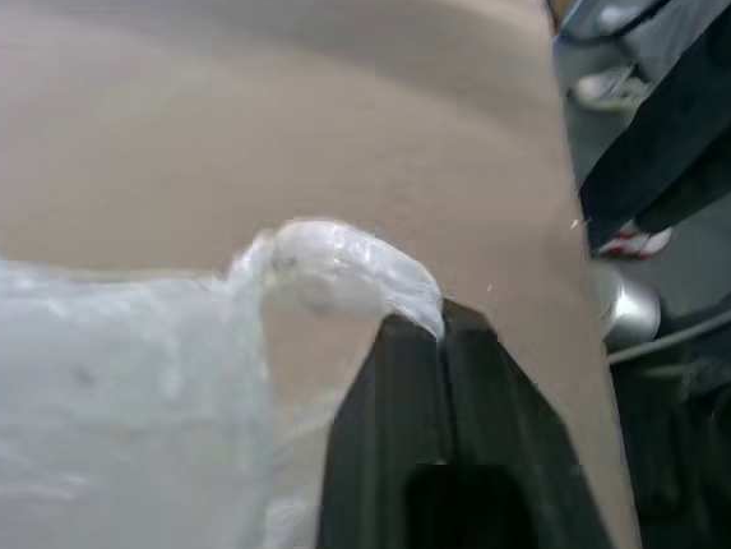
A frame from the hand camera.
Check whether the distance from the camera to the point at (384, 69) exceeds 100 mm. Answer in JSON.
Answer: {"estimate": true}
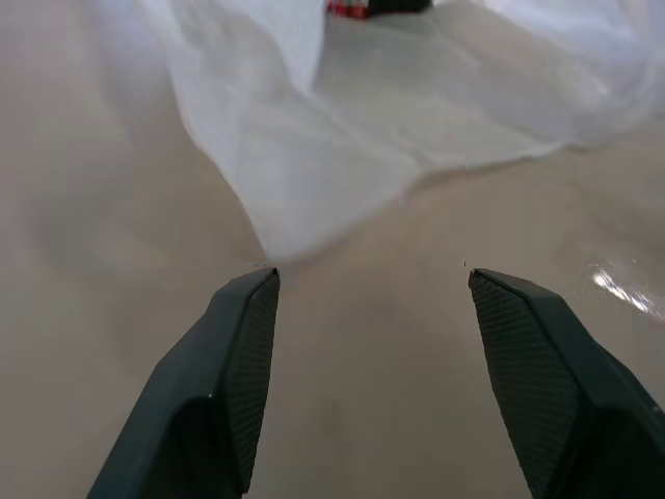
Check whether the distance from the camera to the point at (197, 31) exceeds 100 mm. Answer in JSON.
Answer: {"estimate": true}
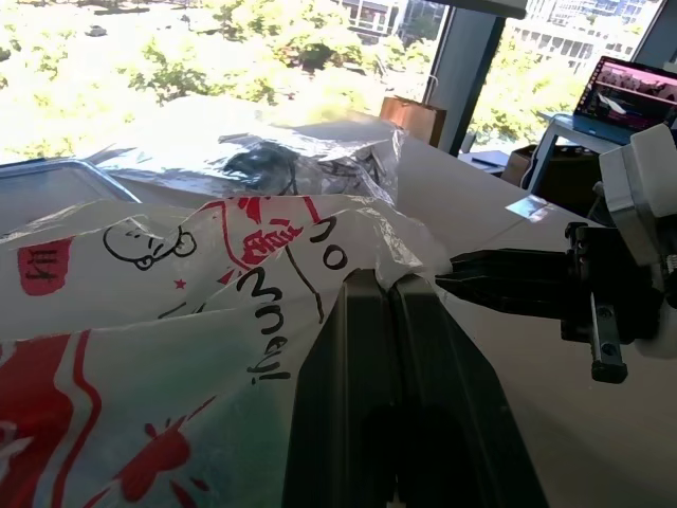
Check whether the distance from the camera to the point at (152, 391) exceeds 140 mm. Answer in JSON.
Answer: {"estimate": false}
